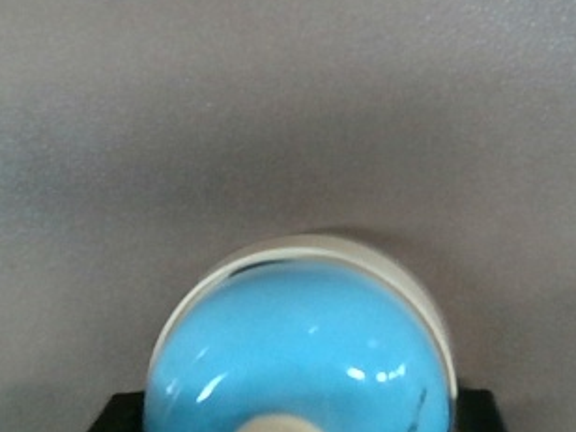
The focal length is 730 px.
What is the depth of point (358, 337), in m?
0.121
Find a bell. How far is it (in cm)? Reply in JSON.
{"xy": [303, 425], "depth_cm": 11.6}
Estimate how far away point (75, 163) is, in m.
0.160
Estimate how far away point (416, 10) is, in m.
0.150
